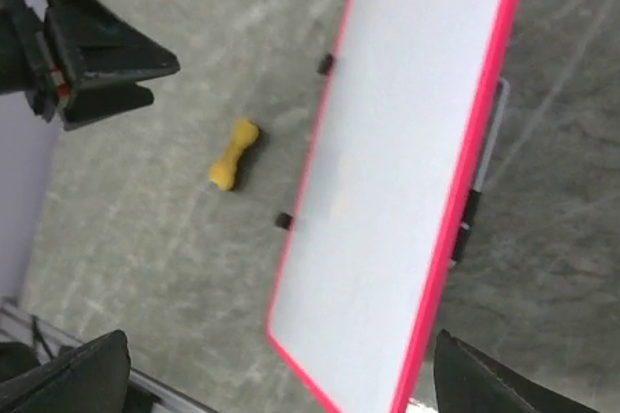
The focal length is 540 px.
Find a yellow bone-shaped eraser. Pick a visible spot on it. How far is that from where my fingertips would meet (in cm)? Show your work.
Where the fingertips would meet: pixel (279, 345), depth ~ 14.9 cm
Yellow bone-shaped eraser: pixel (246, 134), depth ~ 54.3 cm
Forward = object depth - fingertip depth = 54.3 - 14.9 = 39.4 cm
Right of the fingertips ~ -4.7 cm
Down from the fingertips ~ -16.1 cm
Total distance = sqrt(forward**2 + right**2 + down**2) = sqrt(39.4**2 + (-4.7)**2 + (-16.1)**2) = 42.8 cm
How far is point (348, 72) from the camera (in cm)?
43.2
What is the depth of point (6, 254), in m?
0.83
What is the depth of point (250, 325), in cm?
53.5
